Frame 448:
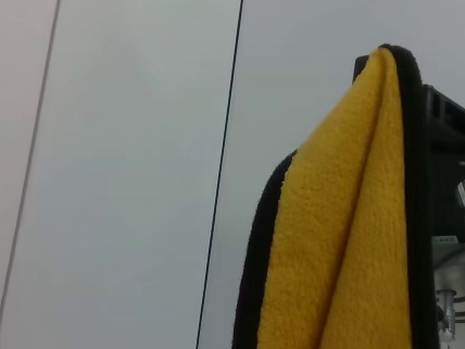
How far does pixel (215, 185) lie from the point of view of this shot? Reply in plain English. Pixel (215, 185) sits about 90.6 cm away.
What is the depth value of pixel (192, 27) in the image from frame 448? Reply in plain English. Approximately 85.4 cm.
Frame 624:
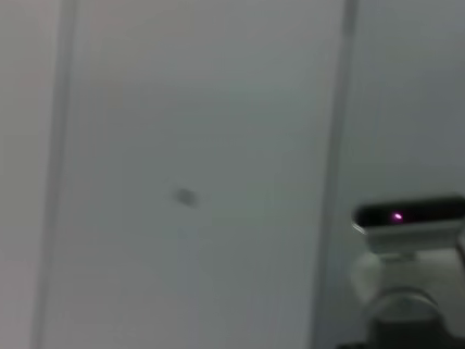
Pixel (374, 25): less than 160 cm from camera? Yes
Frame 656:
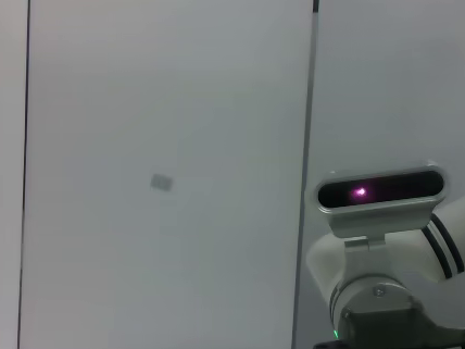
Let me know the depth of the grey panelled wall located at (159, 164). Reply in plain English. It's roughly 89.4 cm from the lens.
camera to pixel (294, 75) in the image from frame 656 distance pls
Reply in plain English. 89.2 cm or so.
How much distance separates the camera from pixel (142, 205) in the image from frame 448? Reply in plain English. Maybe 74.0 cm.
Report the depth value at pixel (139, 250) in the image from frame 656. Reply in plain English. Somewhere near 89.4 cm.
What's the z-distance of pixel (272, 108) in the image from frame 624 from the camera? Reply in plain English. The camera is 90.0 cm from pixel (272, 108) in the image from frame 624.
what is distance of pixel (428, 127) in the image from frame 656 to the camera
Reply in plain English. Close to 88.6 cm.
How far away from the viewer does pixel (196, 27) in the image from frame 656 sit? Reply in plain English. Somewhere near 89.4 cm.
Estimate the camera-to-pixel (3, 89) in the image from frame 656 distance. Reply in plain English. The camera is 83.1 cm from pixel (3, 89) in the image from frame 656.
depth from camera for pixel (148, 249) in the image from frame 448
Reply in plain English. 75.0 cm from the camera.
